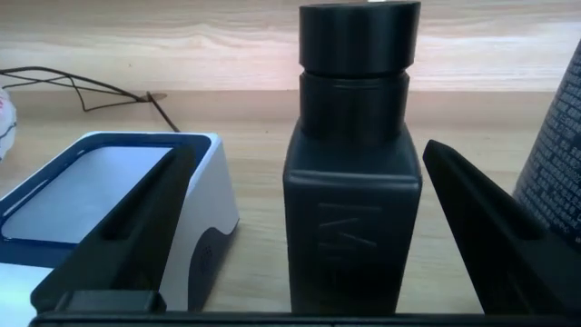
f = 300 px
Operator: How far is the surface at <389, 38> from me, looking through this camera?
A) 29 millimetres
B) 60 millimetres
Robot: B) 60 millimetres
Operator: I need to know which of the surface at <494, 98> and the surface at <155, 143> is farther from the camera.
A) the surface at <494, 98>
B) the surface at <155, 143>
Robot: A) the surface at <494, 98>
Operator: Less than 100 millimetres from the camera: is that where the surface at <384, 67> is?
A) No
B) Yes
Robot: B) Yes
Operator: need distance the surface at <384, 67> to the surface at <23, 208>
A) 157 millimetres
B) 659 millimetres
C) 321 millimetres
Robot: A) 157 millimetres
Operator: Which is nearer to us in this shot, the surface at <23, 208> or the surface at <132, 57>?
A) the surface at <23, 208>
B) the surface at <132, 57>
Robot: A) the surface at <23, 208>
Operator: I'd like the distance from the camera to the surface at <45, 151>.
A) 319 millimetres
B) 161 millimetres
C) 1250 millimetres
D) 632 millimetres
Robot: A) 319 millimetres
